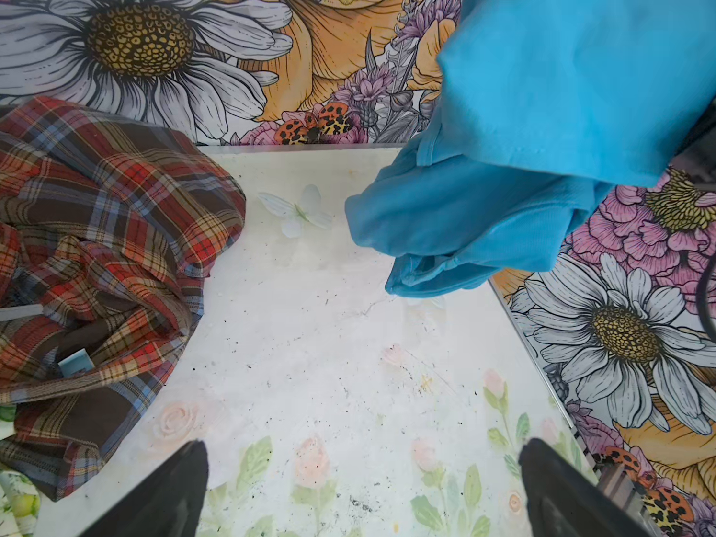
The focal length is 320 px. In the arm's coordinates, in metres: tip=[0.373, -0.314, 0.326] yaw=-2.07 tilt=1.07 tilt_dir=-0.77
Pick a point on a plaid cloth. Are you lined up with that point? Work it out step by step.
Plaid cloth: at (85, 216)
Spot straight below the gripper: (230, 478)
Error right in the picture ≈ -0.181 m
Error up in the picture ≈ 0.205 m
Picture right, in the arm's axes = (cos(yaw), sin(yaw)) = (cos(-2.07), sin(-2.07)) = (-0.479, -0.878)
Picture up, in the arm's axes = (-sin(yaw), cos(yaw)) = (0.878, -0.479)
Move = error right × picture right + error up × picture up = -0.181 × (-0.479, -0.878) + 0.205 × (0.878, -0.479) = (0.267, 0.061) m
Target = tip + move = (0.373, -0.314) + (0.267, 0.061) = (0.640, -0.253) m
Distance to move = √(0.267² + 0.061²) = 0.274 m
Lined up (within 0.02 m)? 0.274 ≥ 0.02, so no
